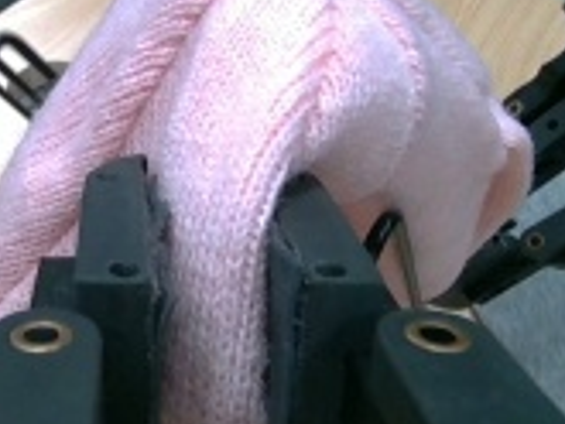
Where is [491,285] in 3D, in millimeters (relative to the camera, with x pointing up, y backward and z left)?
(-23, -260, -65)

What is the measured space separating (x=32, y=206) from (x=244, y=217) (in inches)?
1.70

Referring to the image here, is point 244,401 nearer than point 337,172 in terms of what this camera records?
Yes

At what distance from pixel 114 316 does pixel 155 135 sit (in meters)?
0.04

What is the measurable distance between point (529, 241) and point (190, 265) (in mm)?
178

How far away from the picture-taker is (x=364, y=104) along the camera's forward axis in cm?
10.4

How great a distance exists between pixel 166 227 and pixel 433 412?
0.04 meters

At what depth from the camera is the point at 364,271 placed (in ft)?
0.27

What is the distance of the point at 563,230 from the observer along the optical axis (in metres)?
0.24

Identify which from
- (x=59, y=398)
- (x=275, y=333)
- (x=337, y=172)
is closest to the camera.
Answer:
(x=59, y=398)

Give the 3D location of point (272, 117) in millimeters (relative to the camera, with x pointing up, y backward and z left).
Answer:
(12, -96, 2)

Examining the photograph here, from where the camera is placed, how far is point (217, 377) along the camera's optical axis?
8.8 cm

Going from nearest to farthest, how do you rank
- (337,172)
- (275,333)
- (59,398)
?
(59,398), (275,333), (337,172)

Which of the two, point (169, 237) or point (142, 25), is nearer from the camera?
point (169, 237)

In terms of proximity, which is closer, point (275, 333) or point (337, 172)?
point (275, 333)

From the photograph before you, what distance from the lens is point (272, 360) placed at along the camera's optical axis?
87 mm

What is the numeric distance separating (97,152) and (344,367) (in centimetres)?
5.5

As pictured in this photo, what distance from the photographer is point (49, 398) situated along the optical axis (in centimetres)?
5.9

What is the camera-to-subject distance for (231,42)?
0.10m

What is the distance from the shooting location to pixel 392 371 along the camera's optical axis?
0.07 metres

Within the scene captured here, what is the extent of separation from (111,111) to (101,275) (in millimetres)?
46

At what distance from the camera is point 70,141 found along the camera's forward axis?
0.382 ft

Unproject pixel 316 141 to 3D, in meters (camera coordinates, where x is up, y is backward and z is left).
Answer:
(0.009, -0.100, -0.004)
